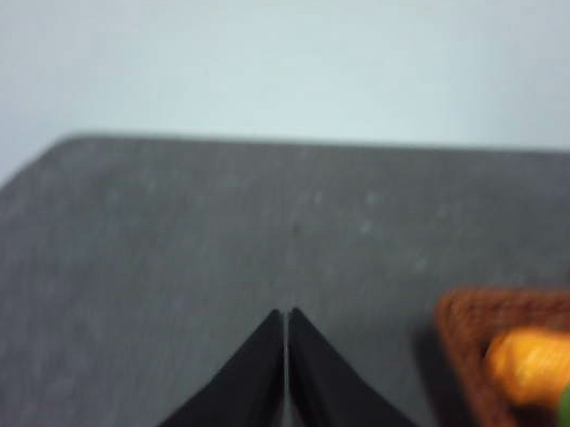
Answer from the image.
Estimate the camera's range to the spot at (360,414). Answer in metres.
Close to 0.078 metres.
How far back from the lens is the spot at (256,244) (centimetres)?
It's roughly 49.8 centimetres from the lens.
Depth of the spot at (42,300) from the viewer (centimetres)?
It's about 40.9 centimetres away.
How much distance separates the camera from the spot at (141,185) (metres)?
Maybe 0.612 metres.
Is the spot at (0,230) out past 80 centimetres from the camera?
no
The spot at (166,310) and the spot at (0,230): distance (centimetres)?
Close to 22.2 centimetres.
